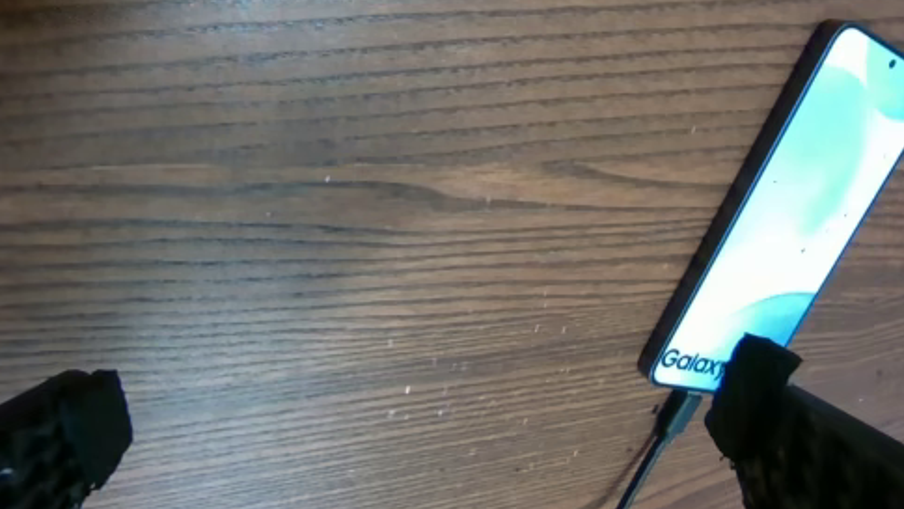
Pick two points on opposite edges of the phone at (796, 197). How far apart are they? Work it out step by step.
Actual size ≈ 15.6 cm
Endpoints: (682, 388), (887, 46)
Apparent size = √((887 - 682)² + (388 - 46)²) = 399 px
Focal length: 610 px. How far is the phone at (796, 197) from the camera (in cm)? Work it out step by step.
Depth = focal length × actual size / apparent size = 610 × 15.6 / 399 = 23.8 cm
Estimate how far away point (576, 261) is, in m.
0.22
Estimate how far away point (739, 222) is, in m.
0.23
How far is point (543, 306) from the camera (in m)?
0.22
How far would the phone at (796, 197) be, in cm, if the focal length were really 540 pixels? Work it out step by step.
Depth = focal length × actual size / apparent size = 540 × 15.6 / 399 = 21.1 cm
